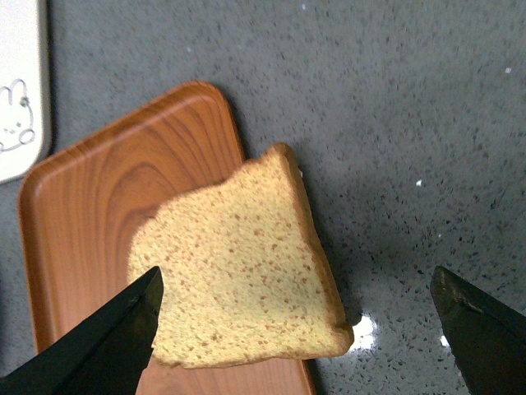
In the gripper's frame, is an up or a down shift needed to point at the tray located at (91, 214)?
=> It's down.
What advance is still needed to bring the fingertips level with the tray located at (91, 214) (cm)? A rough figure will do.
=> Something like 15 cm.
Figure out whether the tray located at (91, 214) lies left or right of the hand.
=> Left, that's it.
